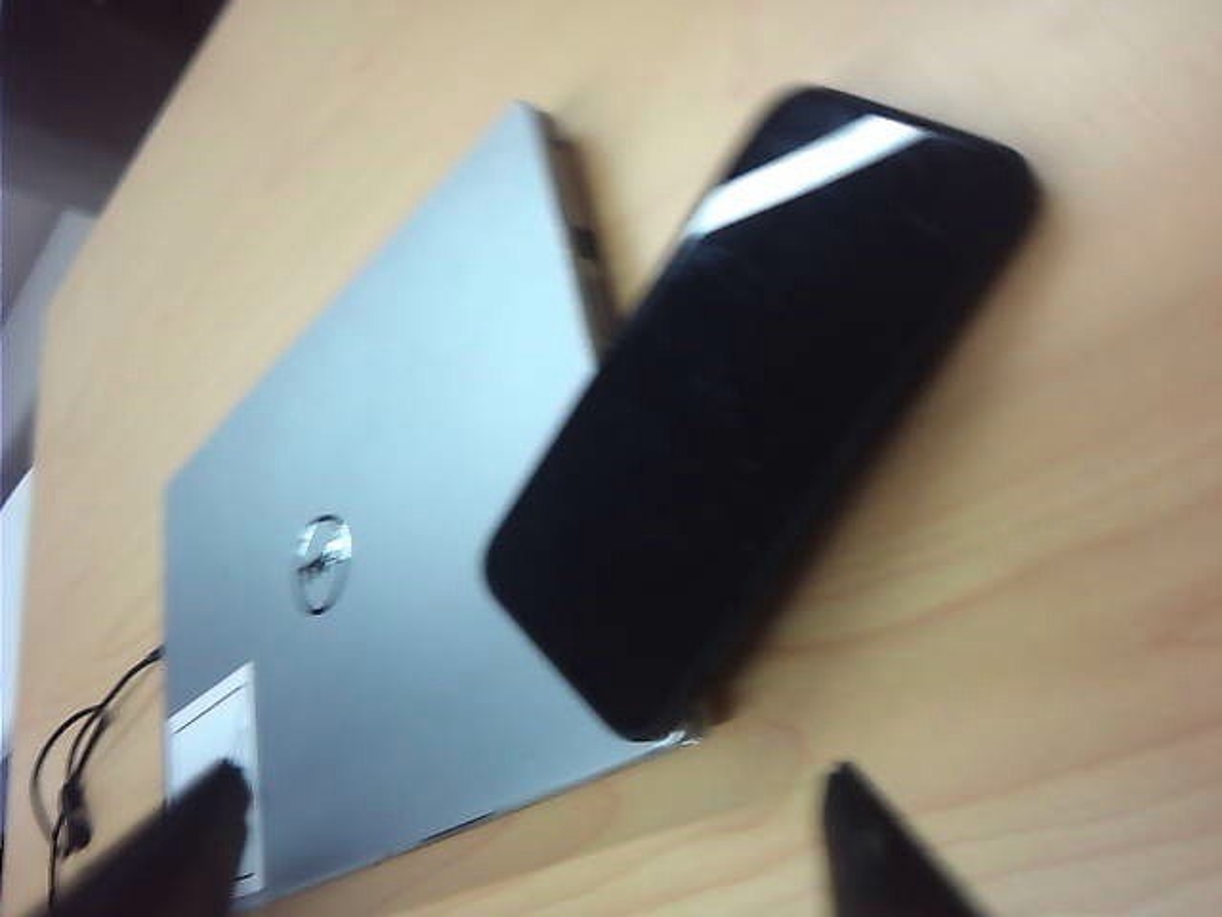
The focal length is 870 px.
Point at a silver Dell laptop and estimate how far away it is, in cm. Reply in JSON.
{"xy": [346, 660], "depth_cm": 32.6}
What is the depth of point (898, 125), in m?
0.210
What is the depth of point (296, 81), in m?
0.519
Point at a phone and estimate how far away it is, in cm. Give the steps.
Location: (829, 266)
Edge pixels: (558, 668), (926, 121)
Apparent size = √((926 - 558)² + (668 - 121)²) = 659 px
Real size ≈ 16.4 cm
Depth = focal length · real size / apparent size = 870 · 16.4 / 659 = 21.7 cm
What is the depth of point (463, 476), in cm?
29.3
